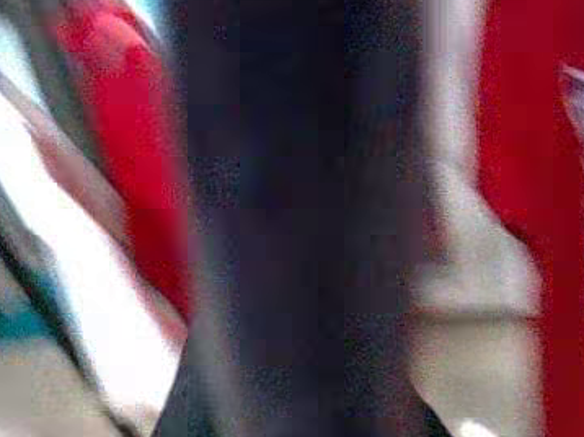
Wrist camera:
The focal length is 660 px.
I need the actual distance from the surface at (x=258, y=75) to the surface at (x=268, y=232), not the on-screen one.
Looks like 16 mm.
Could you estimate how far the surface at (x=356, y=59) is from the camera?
Estimated at 65 mm.
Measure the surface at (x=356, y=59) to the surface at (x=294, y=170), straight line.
Approximately 12 mm.
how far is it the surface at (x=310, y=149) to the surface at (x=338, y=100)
Straight line: 5 mm.
